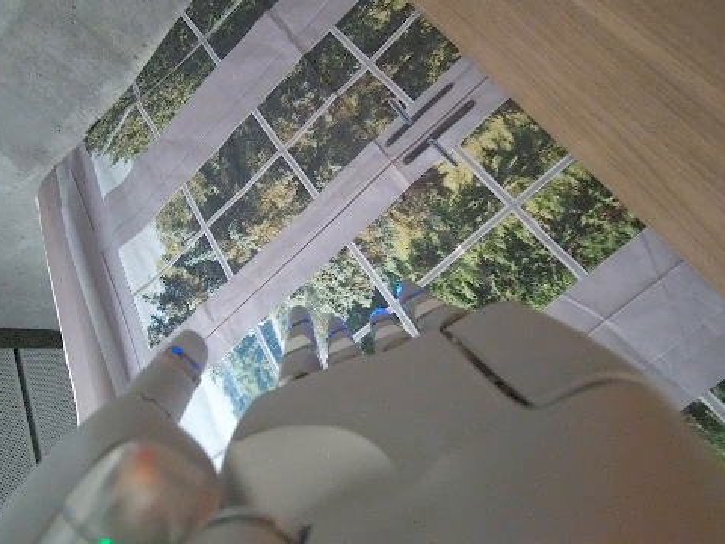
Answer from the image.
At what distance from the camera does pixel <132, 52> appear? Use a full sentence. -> Pixel <132, 52> has a depth from the camera of 78.4 cm.
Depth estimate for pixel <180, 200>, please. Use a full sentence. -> As far as I can tell, pixel <180, 200> is 63.3 cm from the camera.
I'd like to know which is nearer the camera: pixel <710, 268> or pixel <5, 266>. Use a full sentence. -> Between pixel <710, 268> and pixel <5, 266>, the one that comes first in depth is pixel <710, 268>.
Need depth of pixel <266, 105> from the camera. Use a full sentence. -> The distance between the lens and pixel <266, 105> is 62.2 cm.
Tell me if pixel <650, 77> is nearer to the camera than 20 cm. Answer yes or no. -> No
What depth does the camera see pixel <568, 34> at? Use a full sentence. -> The distance from the camera to pixel <568, 34> is 36.4 cm.
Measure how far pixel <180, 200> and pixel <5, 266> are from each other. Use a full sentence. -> In the real scene, pixel <180, 200> and pixel <5, 266> are separated by 95.7 cm, point to point.
